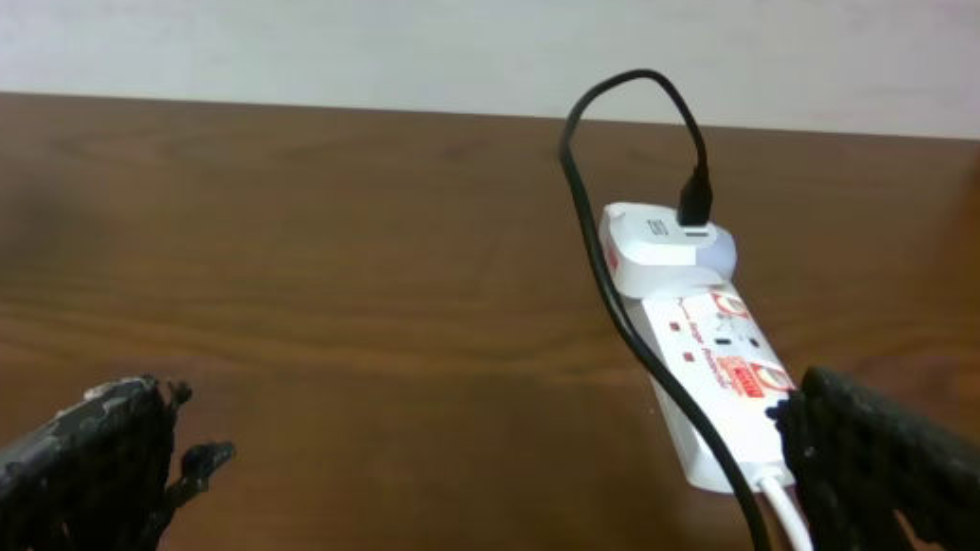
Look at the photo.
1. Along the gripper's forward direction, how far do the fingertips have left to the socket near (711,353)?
0.179 meters
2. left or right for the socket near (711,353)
right
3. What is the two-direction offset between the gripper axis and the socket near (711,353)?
right 0.121 meters and down 0.122 meters
